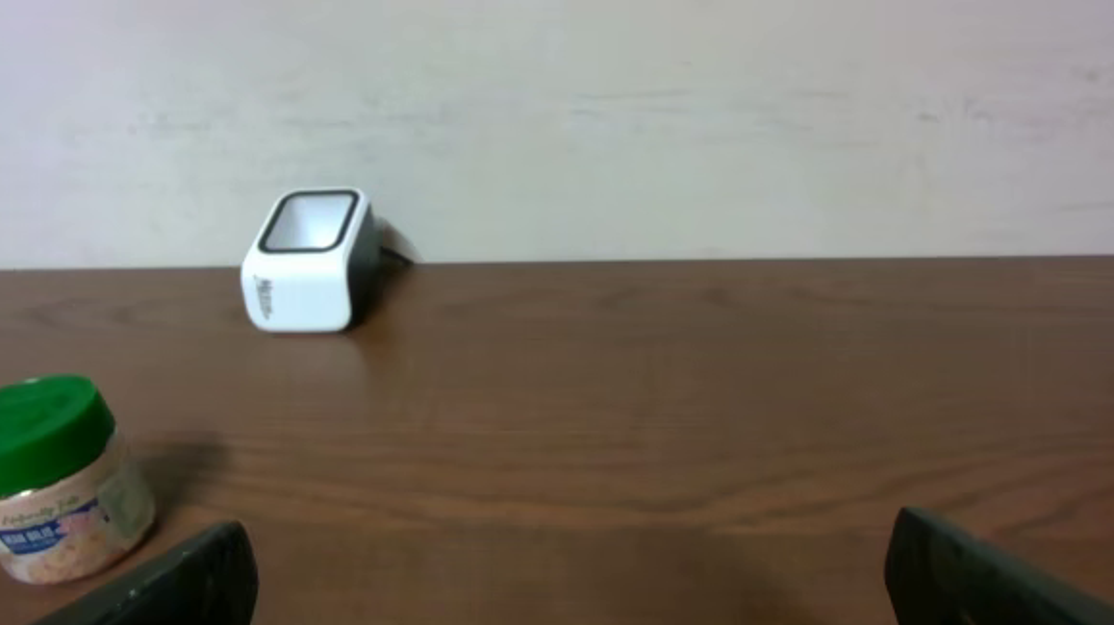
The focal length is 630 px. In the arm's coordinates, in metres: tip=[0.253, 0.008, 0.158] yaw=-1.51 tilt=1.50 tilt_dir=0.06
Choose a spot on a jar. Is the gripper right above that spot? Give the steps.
Jar: pixel (52, 497)
Where the gripper would land: below the picture
Gap right in the picture ~ -0.237 m
Gap up in the picture ~ 0.143 m
Picture right, in the arm's axes = (cos(yaw), sin(yaw)) = (cos(-1.51), sin(-1.51)) = (0.061, -0.998)
Picture up, in the arm's axes = (-sin(yaw), cos(yaw)) = (0.998, 0.061)
Move = gap right * picture right + gap up * picture up = -0.237 * (0.061, -0.998) + 0.143 * (0.998, 0.061) = (0.128, 0.245) m
New position = tip + move = (0.253, 0.008) + (0.128, 0.245) = (0.381, 0.253) m
Distance to move = sqrt(0.128**2 + 0.245**2) = 0.276 m
Lined up (within 0.02 m)? 0.276 >= 0.02, so no
